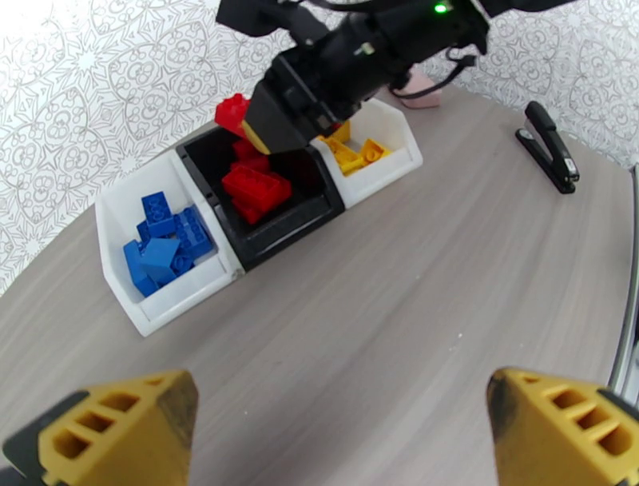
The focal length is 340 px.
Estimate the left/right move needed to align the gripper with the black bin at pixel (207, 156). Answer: 16.0 cm to the left
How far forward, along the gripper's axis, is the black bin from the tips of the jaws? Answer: about 32.8 cm
